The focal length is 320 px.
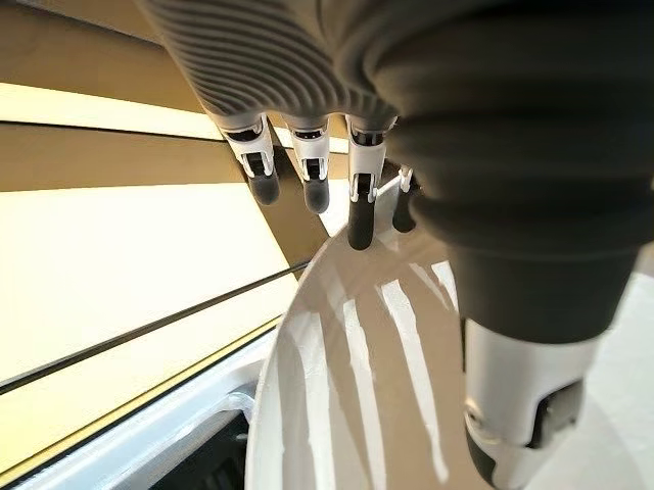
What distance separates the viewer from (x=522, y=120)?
0.150ft

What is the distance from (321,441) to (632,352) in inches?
6.03

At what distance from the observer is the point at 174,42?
0.070 m

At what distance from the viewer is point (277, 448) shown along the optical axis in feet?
0.450

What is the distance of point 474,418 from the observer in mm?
79

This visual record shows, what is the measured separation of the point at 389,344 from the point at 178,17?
0.162 m

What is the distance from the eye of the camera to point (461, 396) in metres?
0.155

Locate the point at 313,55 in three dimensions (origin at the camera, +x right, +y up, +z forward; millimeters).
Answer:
(-4, 43, 66)

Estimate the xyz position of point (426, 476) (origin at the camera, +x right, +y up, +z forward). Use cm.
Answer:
(4.1, -9.4, 14.1)

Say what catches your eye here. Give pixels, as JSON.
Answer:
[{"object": "plate", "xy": [358, 389]}]

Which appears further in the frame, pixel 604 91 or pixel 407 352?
pixel 407 352

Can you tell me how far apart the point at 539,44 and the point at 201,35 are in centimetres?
6.2

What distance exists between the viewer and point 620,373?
0.151 metres

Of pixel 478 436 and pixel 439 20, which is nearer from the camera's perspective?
pixel 439 20

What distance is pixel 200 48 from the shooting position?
0.070 meters

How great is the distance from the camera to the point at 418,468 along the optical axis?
143mm

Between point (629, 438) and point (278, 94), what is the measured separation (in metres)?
0.199

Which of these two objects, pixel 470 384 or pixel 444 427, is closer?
pixel 470 384
